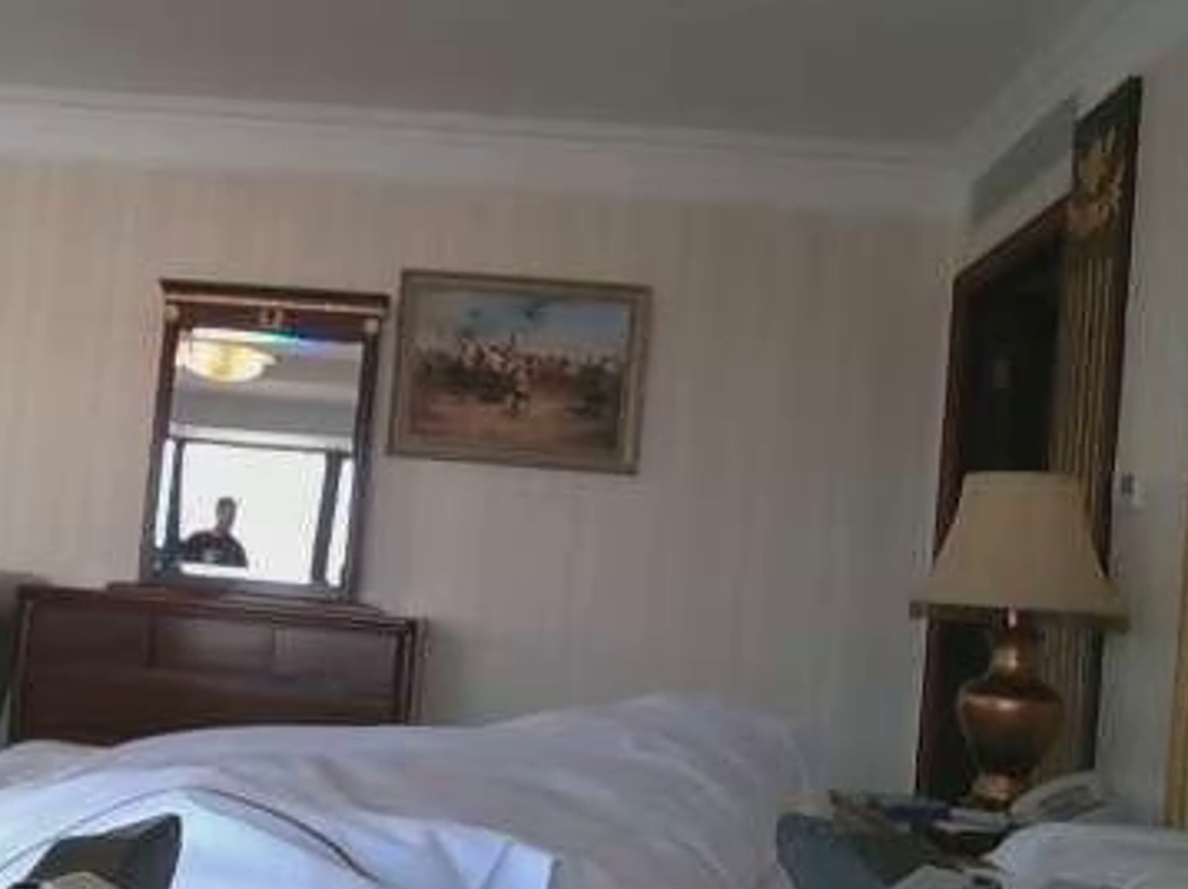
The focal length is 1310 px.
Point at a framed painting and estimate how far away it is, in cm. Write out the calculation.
Pixel: (519, 373)
Edge pixels: (397, 361), (642, 380)
Size in the image = √((642 − 397)² + (380 − 361)²) = 246 px
Physical size ≈ 78.4 cm
Distance from the camera = focal length × physical size / size in the image = 1310 × 78.4 / 246 = 417.5 cm
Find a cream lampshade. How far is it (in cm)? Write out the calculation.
Pixel: (1020, 555)
Edge pixels: (981, 476), (1055, 734)
Size in the image = √((1055 − 981)² + (734 − 476)²) = 268 px
Physical size ≈ 56.6 cm
Distance from the camera = focal length × physical size / size in the image = 1310 × 56.6 / 268 = 276.7 cm
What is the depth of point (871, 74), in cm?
363.5
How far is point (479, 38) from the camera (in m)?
3.623
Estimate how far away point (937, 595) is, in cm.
280.3
